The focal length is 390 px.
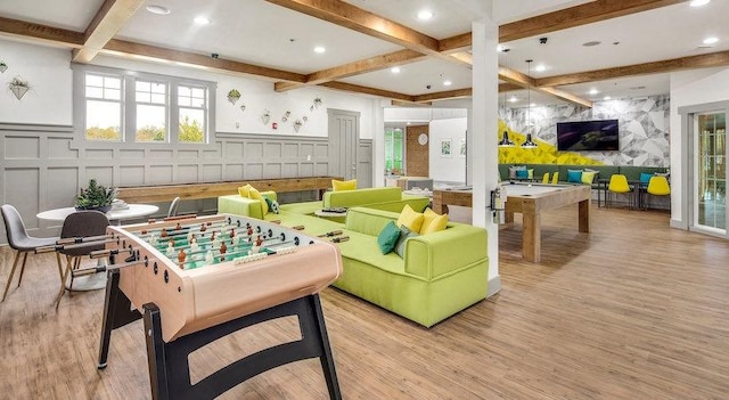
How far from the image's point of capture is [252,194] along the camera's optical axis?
5.58 metres

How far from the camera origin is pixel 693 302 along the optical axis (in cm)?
350

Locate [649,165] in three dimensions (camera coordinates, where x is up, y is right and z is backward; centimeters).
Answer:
(89, 740, -1021)

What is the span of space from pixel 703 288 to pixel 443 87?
6.47 meters

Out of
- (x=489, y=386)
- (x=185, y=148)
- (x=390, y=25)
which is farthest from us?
(x=185, y=148)

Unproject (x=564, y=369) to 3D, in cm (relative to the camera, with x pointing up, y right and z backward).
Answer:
(-104, 123, -241)

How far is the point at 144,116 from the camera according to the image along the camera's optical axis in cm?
671

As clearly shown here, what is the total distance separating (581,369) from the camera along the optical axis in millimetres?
2412

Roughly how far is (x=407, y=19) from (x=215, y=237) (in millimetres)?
3432

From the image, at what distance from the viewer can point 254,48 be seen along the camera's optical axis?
5.90 meters

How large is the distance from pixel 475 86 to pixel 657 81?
22.7 feet

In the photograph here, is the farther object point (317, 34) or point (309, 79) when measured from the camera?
point (309, 79)

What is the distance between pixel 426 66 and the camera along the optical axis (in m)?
7.04

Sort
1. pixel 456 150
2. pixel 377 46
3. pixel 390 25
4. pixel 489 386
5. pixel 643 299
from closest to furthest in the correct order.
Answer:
pixel 489 386 → pixel 643 299 → pixel 390 25 → pixel 377 46 → pixel 456 150

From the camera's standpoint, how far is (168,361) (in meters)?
1.62

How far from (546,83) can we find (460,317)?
6438mm

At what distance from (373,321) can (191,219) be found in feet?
5.38

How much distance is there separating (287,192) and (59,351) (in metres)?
6.07

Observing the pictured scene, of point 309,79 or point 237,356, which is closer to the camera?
point 237,356

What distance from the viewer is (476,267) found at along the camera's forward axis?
136 inches

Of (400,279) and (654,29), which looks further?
(654,29)

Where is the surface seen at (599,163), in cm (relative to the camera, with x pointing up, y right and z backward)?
(103, 668, -1117)

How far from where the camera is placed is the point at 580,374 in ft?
7.75
